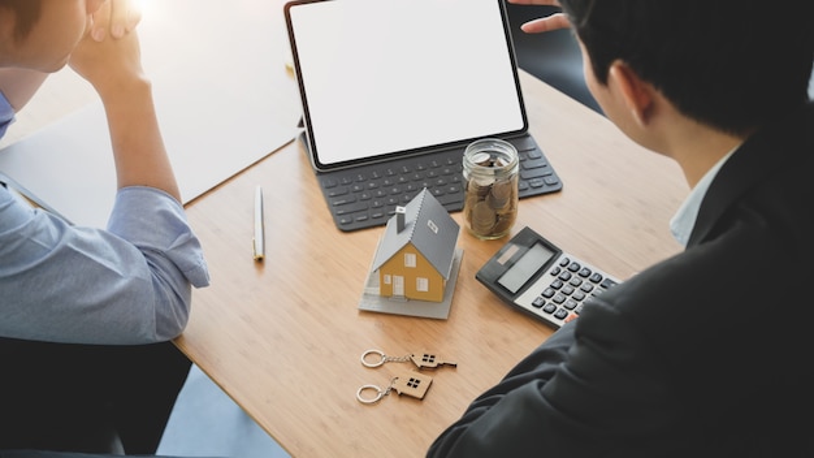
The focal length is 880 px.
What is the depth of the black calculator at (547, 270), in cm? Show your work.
Endpoints: (475, 276), (618, 283)
Actual span ~ 18.0 cm
Apparent span = sqrt((618 - 475)**2 + (283 - 276)**2) = 143 px
Depth = focal length * actual span / apparent span = 880 * 18.0 / 143 = 110.8 cm
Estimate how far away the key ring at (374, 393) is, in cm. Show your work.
Endpoints: (356, 392), (390, 393)
Actual span ~ 4.0 cm
Apparent span = sqrt((390 - 356)**2 + (393 - 392)**2) = 34 px
Depth = focal length * actual span / apparent span = 880 * 4.0 / 34 = 103.5 cm
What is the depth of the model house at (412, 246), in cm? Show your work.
Endpoints: (425, 188), (425, 301)
Actual span ~ 14.0 cm
Apparent span = 301 - 188 = 113 px
Depth = focal length * actual span / apparent span = 880 * 14.0 / 113 = 109.0 cm
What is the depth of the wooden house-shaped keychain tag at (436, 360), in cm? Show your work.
Endpoints: (411, 362), (456, 362)
Actual span ~ 5.3 cm
Apparent span = 456 - 411 = 45 px
Depth = focal length * actual span / apparent span = 880 * 5.3 / 45 = 103.6 cm
